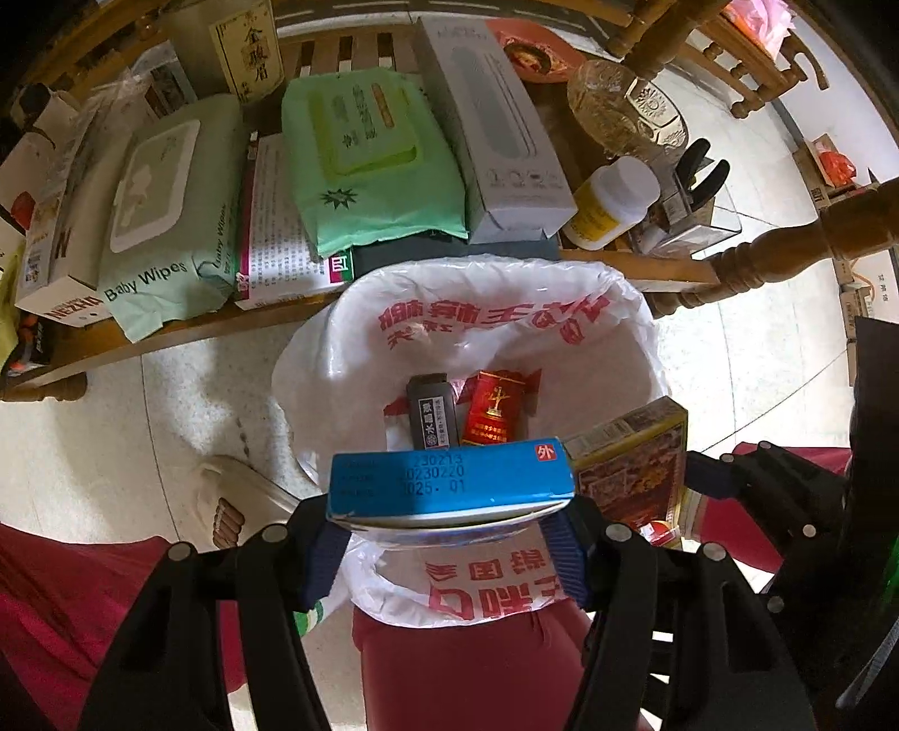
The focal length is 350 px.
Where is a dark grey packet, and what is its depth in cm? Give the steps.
Position in the image: (430, 414)
Opposite edges: (408, 414), (455, 409)
Apparent size = √((455 - 408)² + (414 - 409)²) = 47 px
Actual size ≈ 5.1 cm
Distance = focal length · actual size / apparent size = 350 · 5.1 / 47 = 38.0 cm
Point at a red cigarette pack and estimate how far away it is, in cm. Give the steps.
Position in the image: (495, 411)
Opposite edges: (471, 403), (519, 414)
Apparent size = √((519 - 471)² + (414 - 403)²) = 49 px
Actual size ≈ 5.7 cm
Distance = focal length · actual size / apparent size = 350 · 5.7 / 49 = 40.7 cm
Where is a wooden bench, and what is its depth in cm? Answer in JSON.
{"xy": [186, 332], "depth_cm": 21.0}
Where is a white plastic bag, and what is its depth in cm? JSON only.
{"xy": [349, 338], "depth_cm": 19.3}
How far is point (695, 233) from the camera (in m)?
0.221
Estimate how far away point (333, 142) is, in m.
0.169
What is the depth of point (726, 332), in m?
0.517
